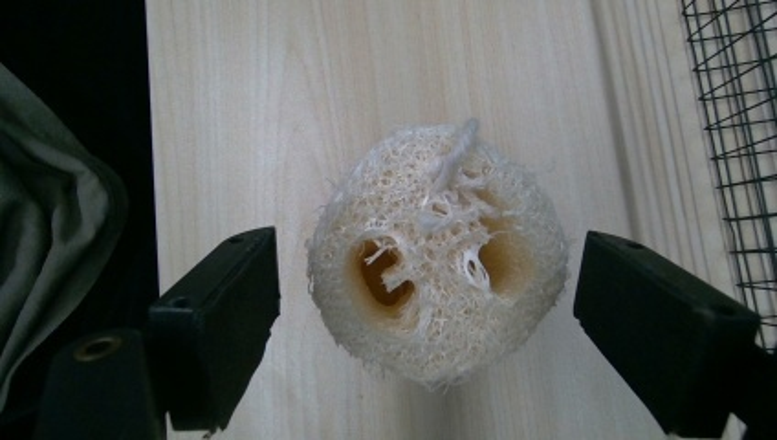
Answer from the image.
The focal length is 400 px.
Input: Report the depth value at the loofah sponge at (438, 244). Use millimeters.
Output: 93
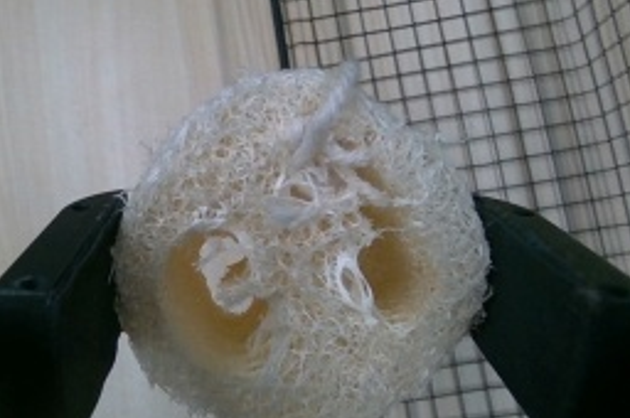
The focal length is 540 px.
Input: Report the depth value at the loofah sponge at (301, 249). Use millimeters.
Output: 72
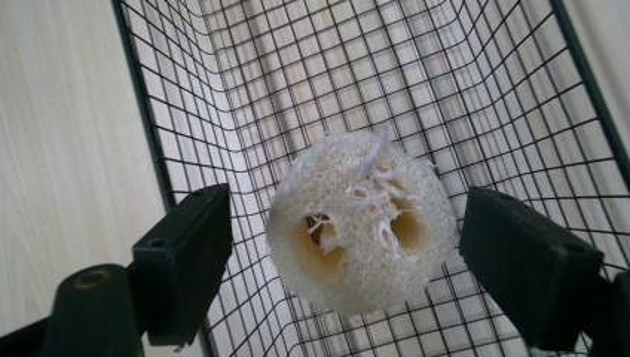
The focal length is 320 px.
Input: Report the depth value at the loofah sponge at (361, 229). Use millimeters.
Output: 104
